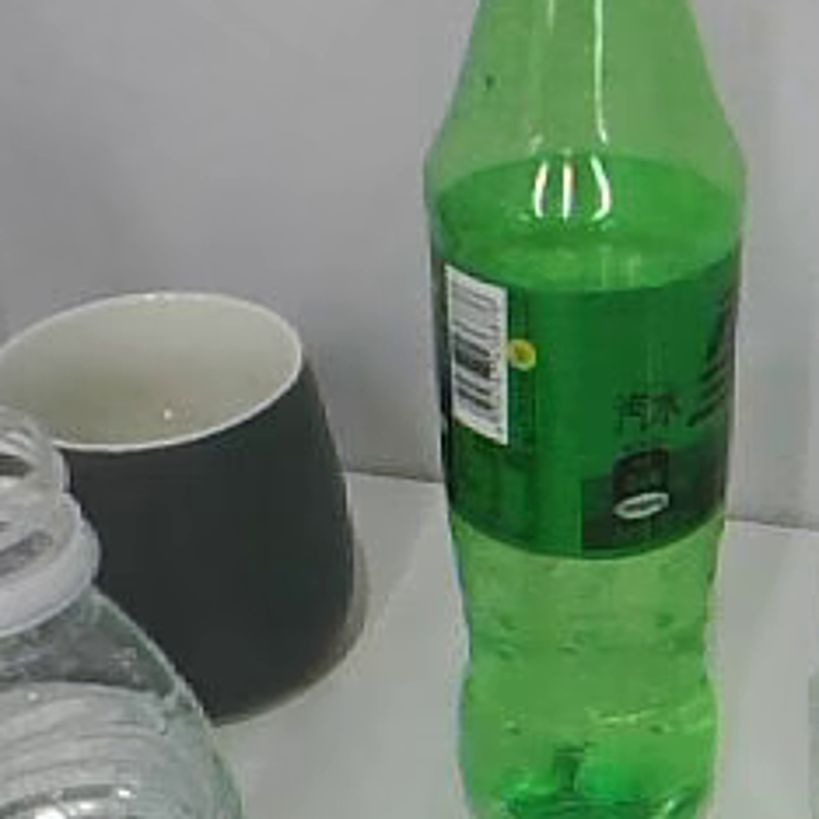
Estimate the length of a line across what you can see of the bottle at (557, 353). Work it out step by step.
Actual size ≈ 5.6 cm
Endpoints: (435, 353), (729, 353)
Size in pixels = 729 − 435 = 294 px
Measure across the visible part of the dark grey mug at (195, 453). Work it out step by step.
Actual size ≈ 11.0 cm
Endpoints: (99, 302), (328, 663)
Size in pixels = √((328 − 99)² + (663 − 302)²) = 428 px
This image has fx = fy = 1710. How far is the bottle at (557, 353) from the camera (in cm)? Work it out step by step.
Depth = focal length × actual size / size in pixels = 1710 × 5.6 / 294 = 32.6 cm
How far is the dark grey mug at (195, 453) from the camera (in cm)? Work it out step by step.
Depth = focal length × actual size / size in pixels = 1710 × 11.0 / 428 = 43.9 cm
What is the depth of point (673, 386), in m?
0.322
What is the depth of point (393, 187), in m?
0.481
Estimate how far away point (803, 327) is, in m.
0.479
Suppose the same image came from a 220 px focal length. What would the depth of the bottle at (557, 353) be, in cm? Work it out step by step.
Depth = focal length × actual size / size in pixels = 220 × 5.6 / 294 = 4.2 cm
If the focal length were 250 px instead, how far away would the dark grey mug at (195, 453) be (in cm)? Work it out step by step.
Depth = focal length × actual size / size in pixels = 250 × 11.0 / 428 = 6.4 cm
